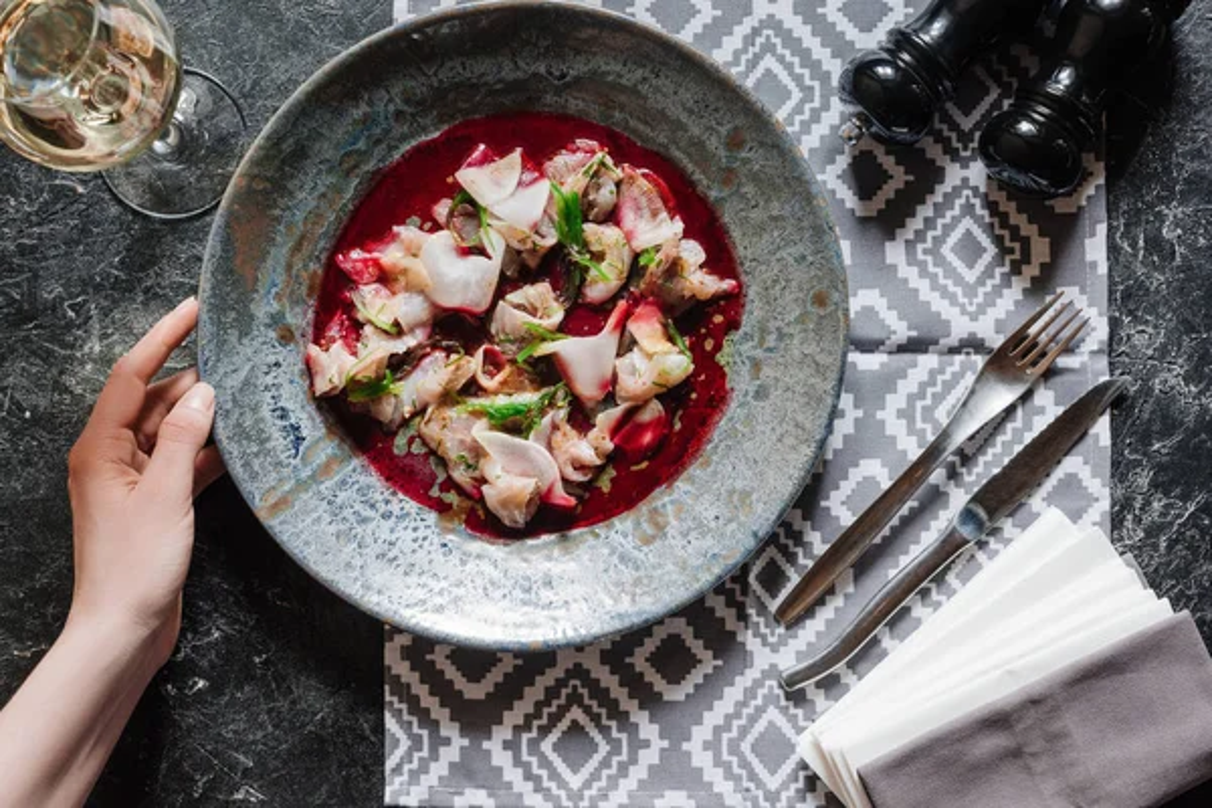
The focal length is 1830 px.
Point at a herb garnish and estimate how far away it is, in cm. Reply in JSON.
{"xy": [514, 409], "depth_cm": 84.5}
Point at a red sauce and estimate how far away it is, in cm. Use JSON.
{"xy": [580, 320], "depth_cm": 86.0}
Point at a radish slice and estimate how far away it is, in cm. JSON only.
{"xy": [588, 358], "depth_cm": 84.4}
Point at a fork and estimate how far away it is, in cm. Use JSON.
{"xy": [956, 431], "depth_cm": 85.2}
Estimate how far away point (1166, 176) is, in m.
0.87
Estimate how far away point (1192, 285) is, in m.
0.87
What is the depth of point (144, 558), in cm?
82.4
